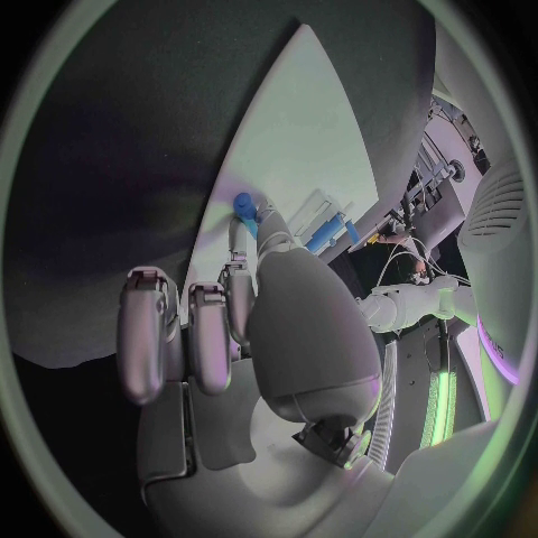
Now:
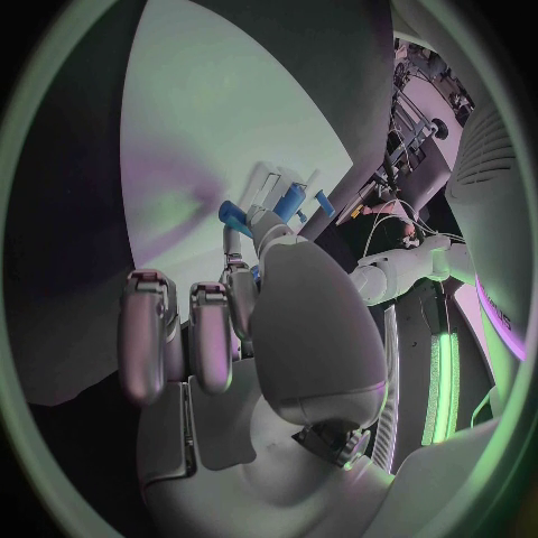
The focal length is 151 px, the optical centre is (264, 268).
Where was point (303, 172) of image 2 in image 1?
[341, 201]
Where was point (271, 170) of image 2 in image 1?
[325, 198]
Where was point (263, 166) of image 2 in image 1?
[319, 192]
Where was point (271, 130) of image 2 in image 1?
[333, 166]
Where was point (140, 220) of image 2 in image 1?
[216, 211]
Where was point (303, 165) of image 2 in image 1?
[343, 196]
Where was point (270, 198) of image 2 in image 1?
[316, 221]
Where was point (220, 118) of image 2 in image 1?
[306, 148]
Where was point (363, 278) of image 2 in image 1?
[376, 305]
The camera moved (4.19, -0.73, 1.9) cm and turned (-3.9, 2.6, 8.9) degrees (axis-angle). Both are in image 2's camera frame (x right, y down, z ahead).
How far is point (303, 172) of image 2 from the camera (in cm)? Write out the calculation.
Same point in image 1: (341, 201)
Lens distortion: too large to triangulate
Estimated depth ≈ 18.4 cm
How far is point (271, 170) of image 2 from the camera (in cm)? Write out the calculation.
Same point in image 1: (325, 198)
Lens distortion: too large to triangulate
Estimated depth ≈ 12.8 cm
